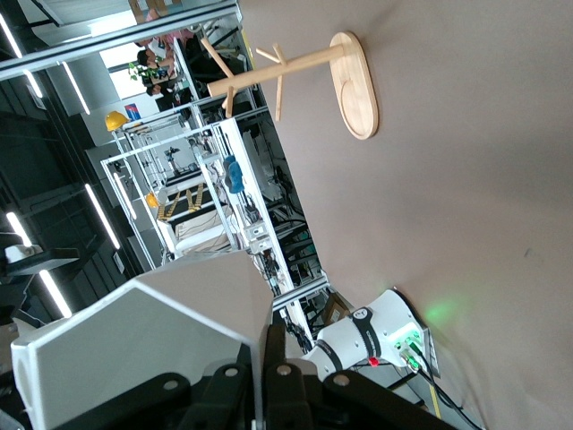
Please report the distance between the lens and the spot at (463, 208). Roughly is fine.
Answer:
I'd estimate 58 cm.
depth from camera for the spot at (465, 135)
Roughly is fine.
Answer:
That's 51 cm.
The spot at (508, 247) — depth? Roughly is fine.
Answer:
Close to 52 cm.
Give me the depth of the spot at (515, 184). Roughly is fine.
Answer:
Approximately 46 cm.
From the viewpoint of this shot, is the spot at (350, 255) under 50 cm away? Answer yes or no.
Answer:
No
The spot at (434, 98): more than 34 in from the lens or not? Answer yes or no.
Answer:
No
